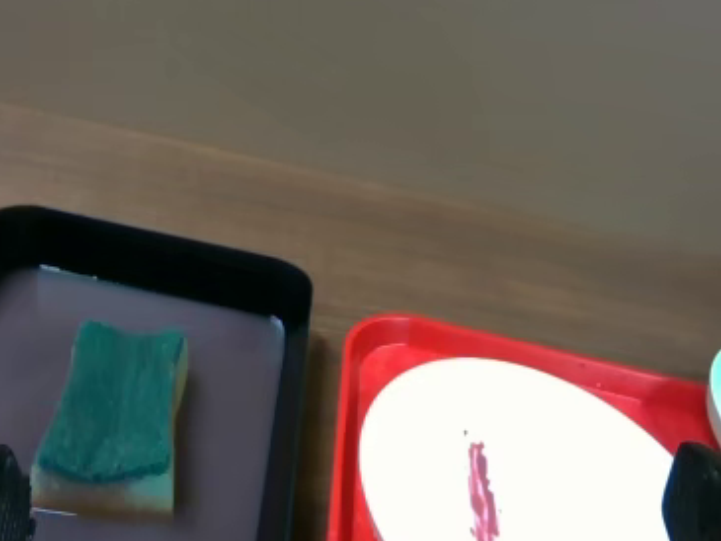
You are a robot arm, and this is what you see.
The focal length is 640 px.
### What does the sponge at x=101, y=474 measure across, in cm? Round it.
5 cm

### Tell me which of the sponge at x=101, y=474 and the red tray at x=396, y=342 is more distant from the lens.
the red tray

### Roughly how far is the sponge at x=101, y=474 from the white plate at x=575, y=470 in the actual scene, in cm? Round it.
24 cm

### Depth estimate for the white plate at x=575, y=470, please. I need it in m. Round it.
0.35 m

